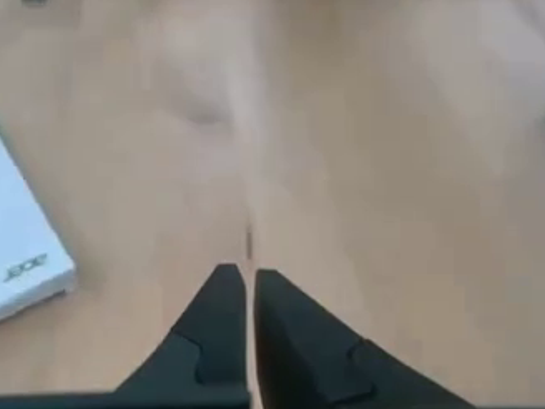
- distance between the surface at (x=376, y=132) and the surface at (x=158, y=83) (millimetres): 135
- the surface at (x=97, y=283) to the surface at (x=366, y=138) dist (millimetres): 176
- farther from lens, the surface at (x=97, y=283) or the surface at (x=489, y=221): surface at (x=489, y=221)
- closer one (the surface at (x=78, y=250), the surface at (x=147, y=7)): surface at (x=78, y=250)
- direct distance the surface at (x=78, y=250)–the surface at (x=147, y=7) (millimetres): 209
- the surface at (x=366, y=138) camera distance (millimetres): 324
- viewer distance to the surface at (x=158, y=83) (millimetres): 328
